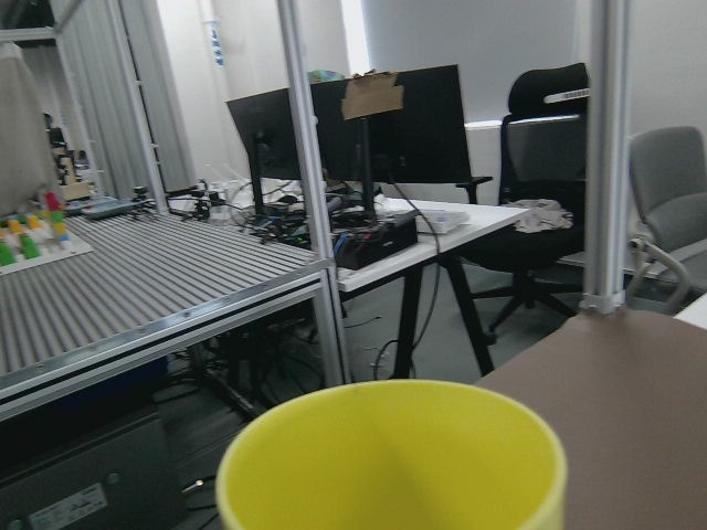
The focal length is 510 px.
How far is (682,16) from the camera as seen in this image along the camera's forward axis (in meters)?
2.409

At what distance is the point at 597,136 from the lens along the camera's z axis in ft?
2.299

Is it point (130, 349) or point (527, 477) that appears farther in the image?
point (130, 349)

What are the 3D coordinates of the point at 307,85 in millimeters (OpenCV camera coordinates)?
(-92, -361, 1018)

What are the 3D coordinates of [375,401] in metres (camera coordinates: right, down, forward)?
(0.006, 0.039, 0.150)

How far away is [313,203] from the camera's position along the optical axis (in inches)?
42.62

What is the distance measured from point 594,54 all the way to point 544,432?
0.683 m

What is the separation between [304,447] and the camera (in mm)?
142

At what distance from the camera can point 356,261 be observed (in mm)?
1232

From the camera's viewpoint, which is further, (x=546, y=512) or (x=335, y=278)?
(x=335, y=278)

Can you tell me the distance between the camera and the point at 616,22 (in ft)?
2.087

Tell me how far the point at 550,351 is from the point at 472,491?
1.792ft

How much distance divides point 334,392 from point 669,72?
118.42 inches

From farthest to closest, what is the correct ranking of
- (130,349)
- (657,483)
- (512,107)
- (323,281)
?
(512,107) → (323,281) → (130,349) → (657,483)

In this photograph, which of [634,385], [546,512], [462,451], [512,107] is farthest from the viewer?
[512,107]

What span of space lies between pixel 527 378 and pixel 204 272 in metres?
0.813

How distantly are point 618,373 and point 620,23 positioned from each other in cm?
42.9

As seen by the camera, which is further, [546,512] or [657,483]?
[657,483]

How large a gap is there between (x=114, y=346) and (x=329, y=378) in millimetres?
467

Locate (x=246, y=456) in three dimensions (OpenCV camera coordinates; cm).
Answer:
(-2.6, 4.7, 12.7)

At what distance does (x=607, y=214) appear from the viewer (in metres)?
0.711

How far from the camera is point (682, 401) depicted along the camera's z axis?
1.705ft

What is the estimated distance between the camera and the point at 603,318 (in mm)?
724
